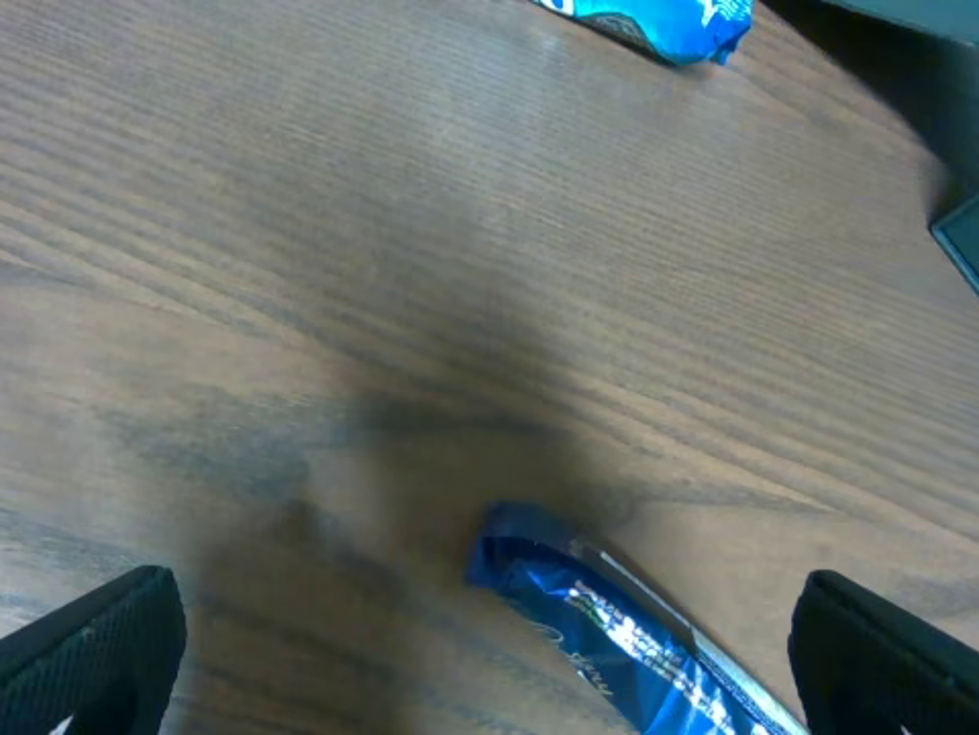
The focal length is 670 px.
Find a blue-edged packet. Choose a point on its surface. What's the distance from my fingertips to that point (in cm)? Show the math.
Where the fingertips would meet: at (474, 604), depth ≈ 9.5 cm
Blue-edged packet: at (643, 654), depth ≈ 18.1 cm
Ahead = object depth − fingertip depth = 18.1 − 9.5 = 8.6 cm
Right of the fingertips ≈ 4.5 cm
Down from the fingertips ≈ 4.4 cm
Total distance = √(ahead² + right² + down²) = √(8.6² + 4.5² + 4.4²) = 10.7 cm
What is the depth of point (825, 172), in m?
0.29
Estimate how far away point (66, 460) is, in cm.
18.0
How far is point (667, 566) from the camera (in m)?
0.21
